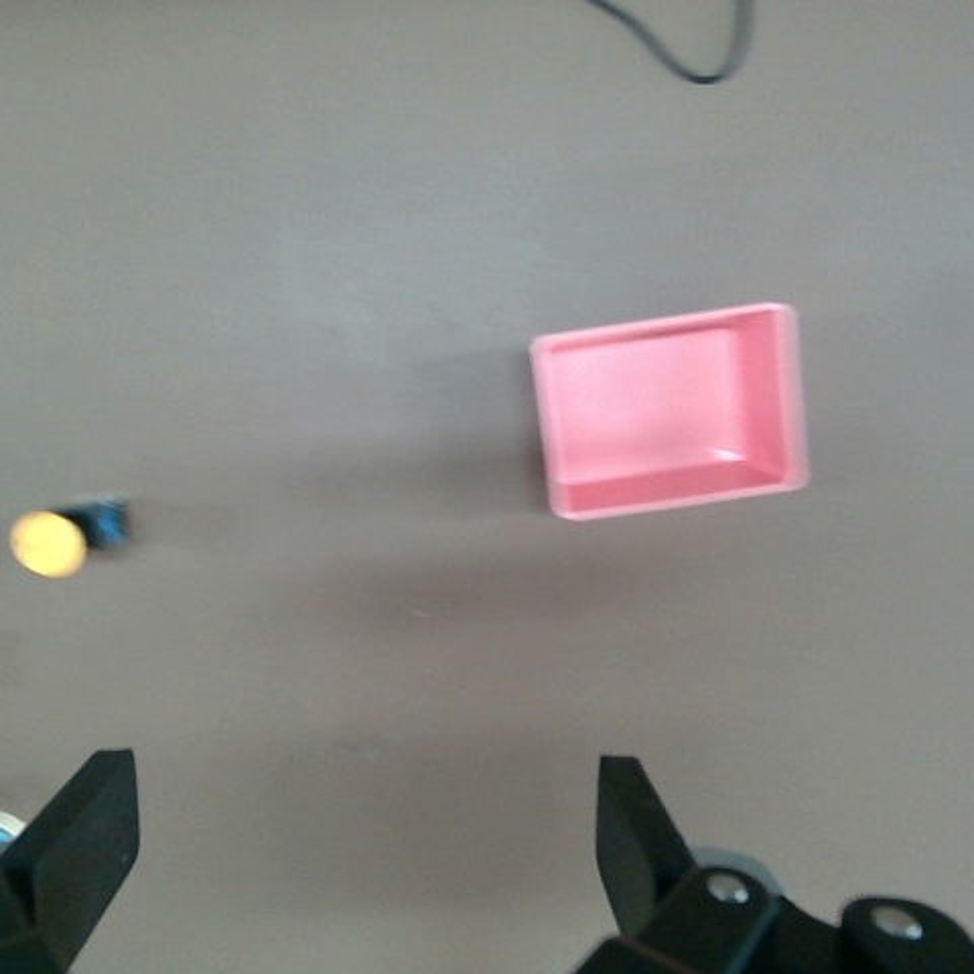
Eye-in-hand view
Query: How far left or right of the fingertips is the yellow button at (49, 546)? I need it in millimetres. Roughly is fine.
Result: 214 to the left
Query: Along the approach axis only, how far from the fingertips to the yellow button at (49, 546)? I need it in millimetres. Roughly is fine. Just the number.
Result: 310
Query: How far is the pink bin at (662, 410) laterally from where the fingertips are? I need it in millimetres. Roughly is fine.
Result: 171 to the right
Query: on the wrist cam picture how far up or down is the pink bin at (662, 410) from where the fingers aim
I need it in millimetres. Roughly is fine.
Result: 70 up
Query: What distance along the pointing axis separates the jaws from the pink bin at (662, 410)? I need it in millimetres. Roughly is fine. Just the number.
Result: 368
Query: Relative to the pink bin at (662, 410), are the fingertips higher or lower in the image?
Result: lower
